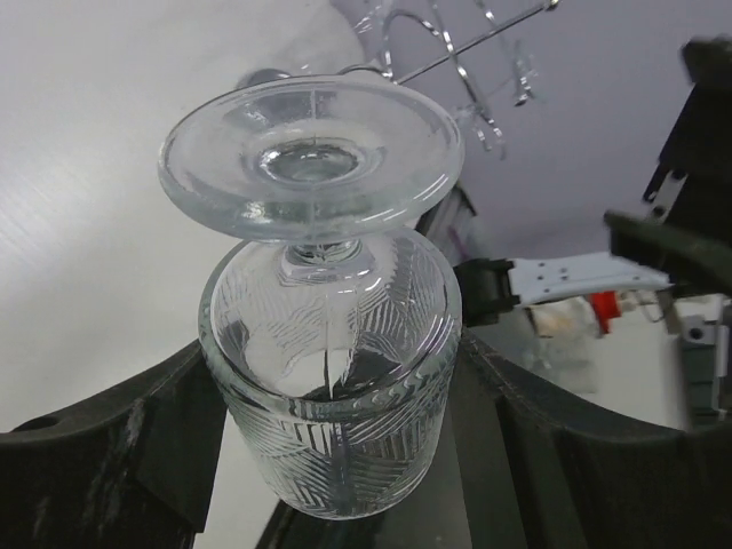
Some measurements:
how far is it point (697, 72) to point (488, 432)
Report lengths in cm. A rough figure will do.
17
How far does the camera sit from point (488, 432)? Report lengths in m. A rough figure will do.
0.09
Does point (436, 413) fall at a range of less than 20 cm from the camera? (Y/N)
Y
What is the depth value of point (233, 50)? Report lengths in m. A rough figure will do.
0.50
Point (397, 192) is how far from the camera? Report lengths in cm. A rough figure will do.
8
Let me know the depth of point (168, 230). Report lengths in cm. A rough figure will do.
39
